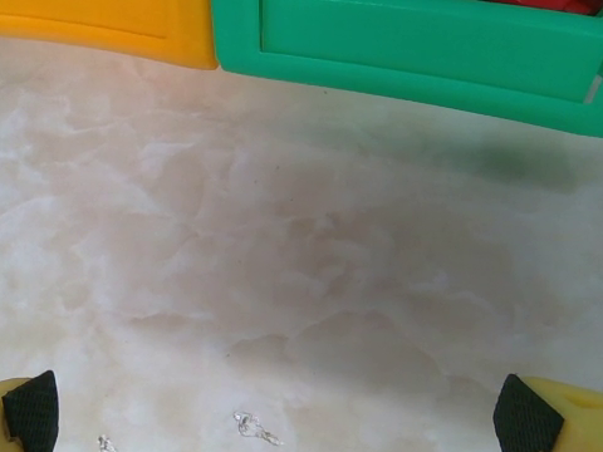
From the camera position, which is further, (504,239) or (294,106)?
(294,106)

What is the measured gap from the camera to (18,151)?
201mm

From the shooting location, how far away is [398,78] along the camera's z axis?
0.14 meters

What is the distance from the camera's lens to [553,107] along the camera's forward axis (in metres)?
0.13

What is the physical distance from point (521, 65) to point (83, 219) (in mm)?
159

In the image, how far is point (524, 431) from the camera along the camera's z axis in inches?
3.43

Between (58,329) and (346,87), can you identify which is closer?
(346,87)

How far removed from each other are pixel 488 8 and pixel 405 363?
0.10 metres

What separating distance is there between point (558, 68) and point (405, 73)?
3.8 cm

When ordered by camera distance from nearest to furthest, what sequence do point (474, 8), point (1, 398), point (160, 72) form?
point (1, 398), point (474, 8), point (160, 72)

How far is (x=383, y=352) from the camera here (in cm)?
15.8

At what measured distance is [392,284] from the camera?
16.2 cm

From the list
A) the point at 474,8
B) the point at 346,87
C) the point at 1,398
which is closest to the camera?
the point at 1,398

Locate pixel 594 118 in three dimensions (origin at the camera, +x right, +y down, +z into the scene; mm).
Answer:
(75, -28, 130)

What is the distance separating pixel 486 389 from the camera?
15.1cm

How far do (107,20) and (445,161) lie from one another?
12.2 cm

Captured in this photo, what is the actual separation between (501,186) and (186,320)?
0.11m

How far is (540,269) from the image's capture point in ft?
0.51

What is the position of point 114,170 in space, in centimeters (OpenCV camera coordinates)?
(-7.3, -2.2, 19.0)

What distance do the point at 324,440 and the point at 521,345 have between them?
0.218ft

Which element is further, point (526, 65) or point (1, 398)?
point (526, 65)

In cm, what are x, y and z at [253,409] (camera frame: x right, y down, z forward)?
(-1.6, 6.0, 16.2)

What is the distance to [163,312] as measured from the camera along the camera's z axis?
175mm
